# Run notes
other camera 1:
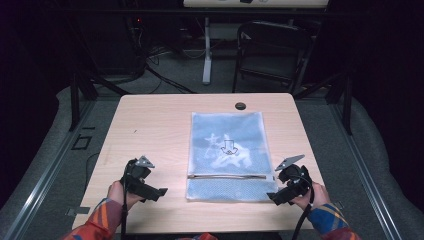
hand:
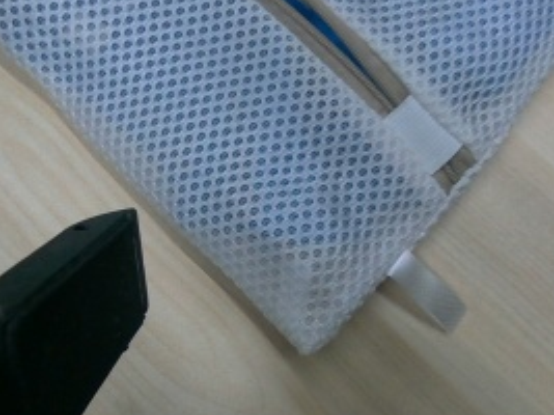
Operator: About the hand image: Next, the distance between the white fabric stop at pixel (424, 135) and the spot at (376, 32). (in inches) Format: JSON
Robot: {"estimate_in": 1.6}
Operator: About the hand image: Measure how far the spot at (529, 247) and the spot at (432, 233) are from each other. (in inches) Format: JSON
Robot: {"estimate_in": 1.4}
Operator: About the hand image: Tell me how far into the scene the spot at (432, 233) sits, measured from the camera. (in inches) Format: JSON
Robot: {"estimate_in": 6.1}
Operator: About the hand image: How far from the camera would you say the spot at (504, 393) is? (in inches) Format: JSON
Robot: {"estimate_in": 5.8}
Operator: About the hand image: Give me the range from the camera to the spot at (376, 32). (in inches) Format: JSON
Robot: {"estimate_in": 6.2}
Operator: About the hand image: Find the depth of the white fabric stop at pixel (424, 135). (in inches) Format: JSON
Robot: {"estimate_in": 6.0}
